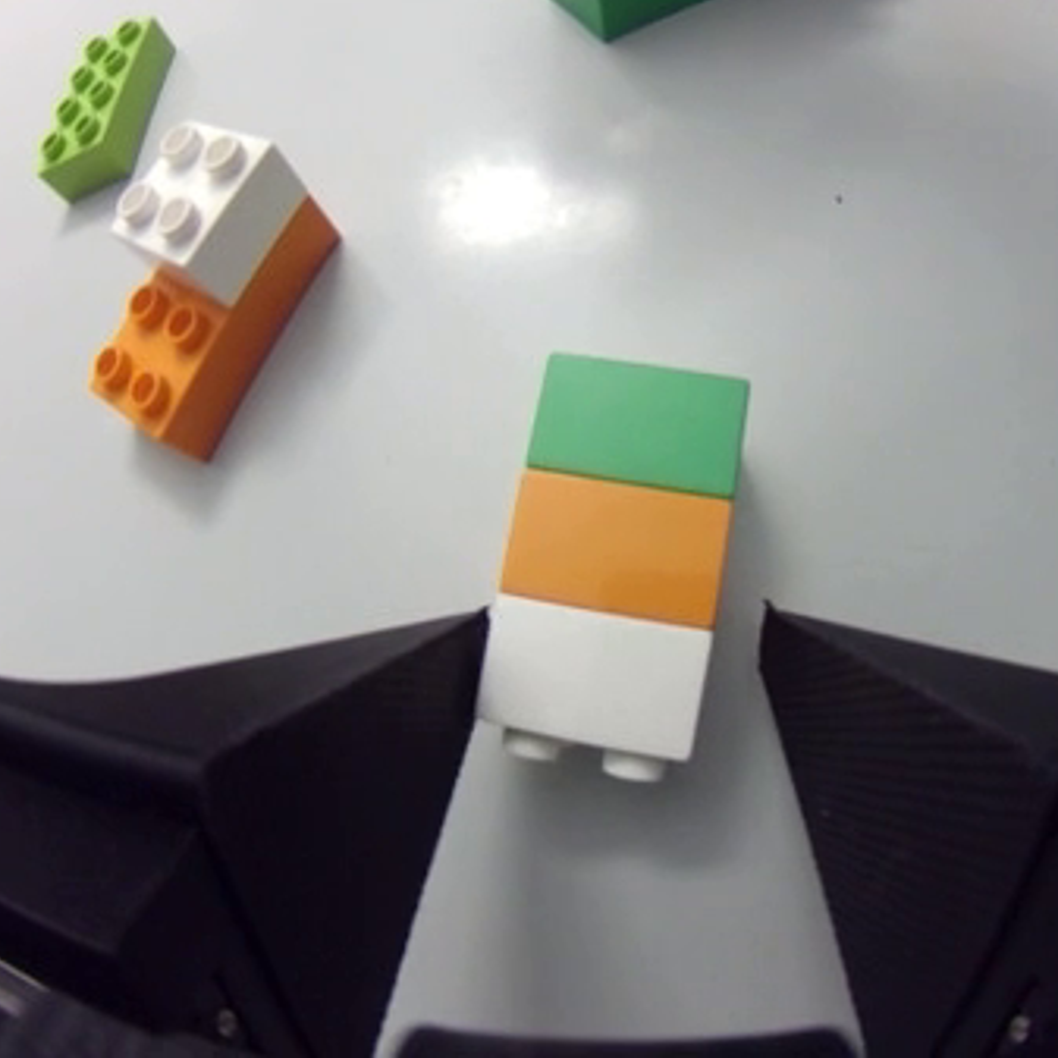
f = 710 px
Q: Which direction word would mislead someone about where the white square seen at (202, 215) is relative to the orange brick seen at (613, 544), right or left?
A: right
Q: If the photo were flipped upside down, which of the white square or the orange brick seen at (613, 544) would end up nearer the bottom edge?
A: the white square
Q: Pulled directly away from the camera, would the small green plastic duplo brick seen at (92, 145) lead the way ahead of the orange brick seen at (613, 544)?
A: yes
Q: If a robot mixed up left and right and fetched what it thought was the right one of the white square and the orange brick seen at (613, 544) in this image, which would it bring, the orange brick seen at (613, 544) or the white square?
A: the white square
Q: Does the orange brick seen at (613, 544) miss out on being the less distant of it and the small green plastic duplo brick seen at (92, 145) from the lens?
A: no
